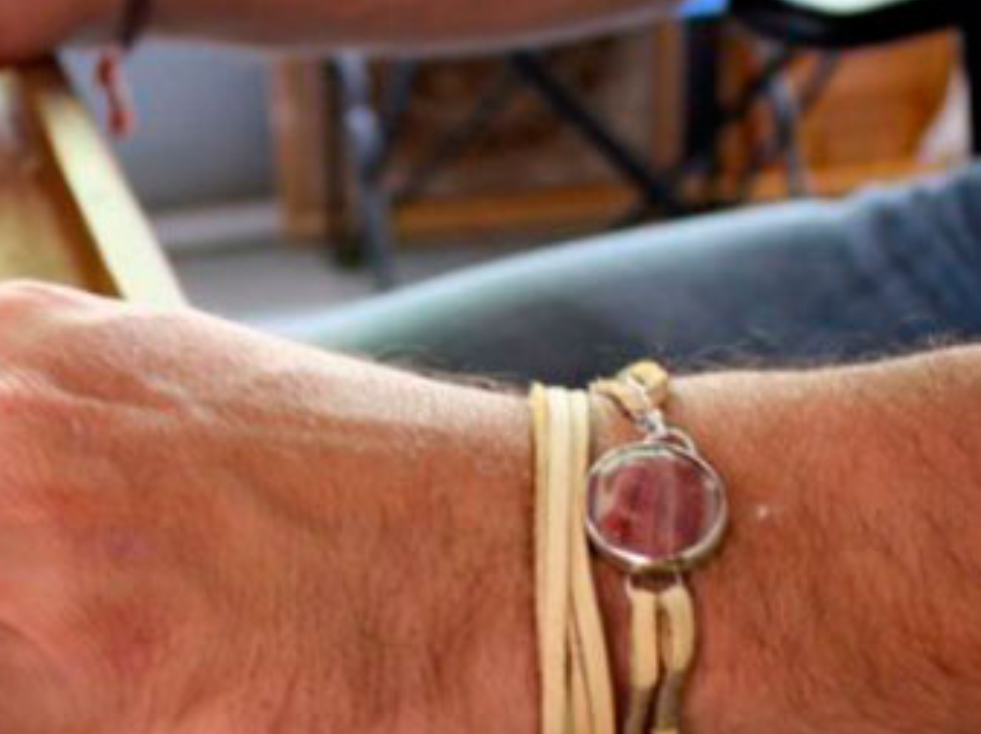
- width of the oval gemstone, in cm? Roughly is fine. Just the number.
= 2
